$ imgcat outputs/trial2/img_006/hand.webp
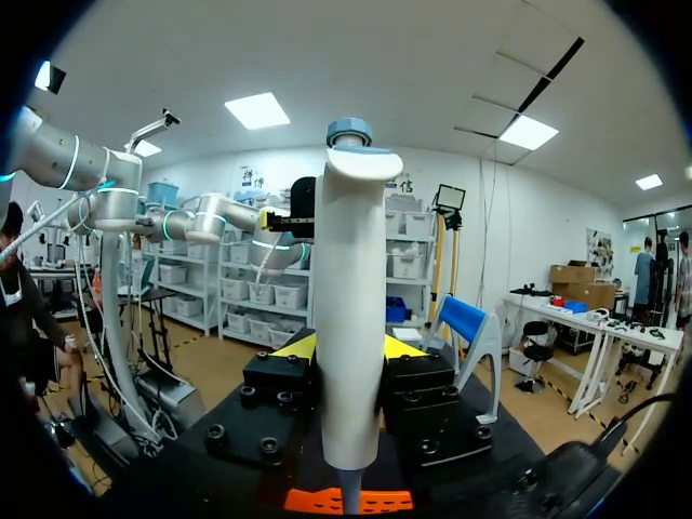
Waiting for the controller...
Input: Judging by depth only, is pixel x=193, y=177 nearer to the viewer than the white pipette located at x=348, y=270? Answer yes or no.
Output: no
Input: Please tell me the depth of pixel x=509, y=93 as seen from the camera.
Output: The depth is 1.3 meters.
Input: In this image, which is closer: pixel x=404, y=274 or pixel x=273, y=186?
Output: I'd say pixel x=404, y=274.
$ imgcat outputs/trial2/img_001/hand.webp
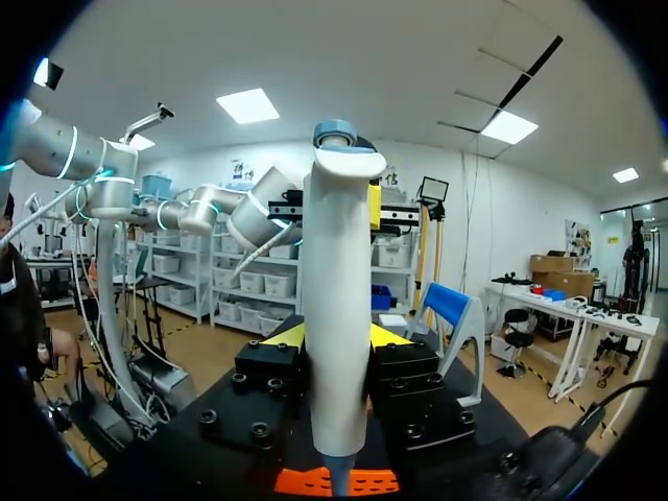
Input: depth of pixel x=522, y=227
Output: Estimated at 2.5 meters.
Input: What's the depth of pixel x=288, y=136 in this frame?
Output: It's about 2.8 meters away.
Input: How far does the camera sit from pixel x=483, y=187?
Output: That's 2.6 meters.
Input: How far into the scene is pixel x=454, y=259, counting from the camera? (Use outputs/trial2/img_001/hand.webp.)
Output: It's about 2.6 meters away.
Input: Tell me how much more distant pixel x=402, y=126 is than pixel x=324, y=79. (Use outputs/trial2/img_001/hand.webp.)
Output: By about 0.7 meters.
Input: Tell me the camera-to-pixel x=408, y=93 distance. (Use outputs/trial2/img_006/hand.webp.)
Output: Close to 1.7 meters.
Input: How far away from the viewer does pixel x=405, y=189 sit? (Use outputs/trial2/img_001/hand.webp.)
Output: Depth: 2.7 meters.
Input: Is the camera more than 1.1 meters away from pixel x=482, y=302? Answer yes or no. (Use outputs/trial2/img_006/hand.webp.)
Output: yes
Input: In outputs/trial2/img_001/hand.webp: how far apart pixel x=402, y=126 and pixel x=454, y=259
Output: The distance is about 1.8 meters.
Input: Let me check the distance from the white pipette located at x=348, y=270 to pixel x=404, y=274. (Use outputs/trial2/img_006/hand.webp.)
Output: My estimate is 2.1 meters.
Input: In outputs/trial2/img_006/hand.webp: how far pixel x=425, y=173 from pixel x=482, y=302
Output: It comes to 1.8 meters.
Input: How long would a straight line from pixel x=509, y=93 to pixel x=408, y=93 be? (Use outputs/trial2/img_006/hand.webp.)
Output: About 1.0 meters apart.
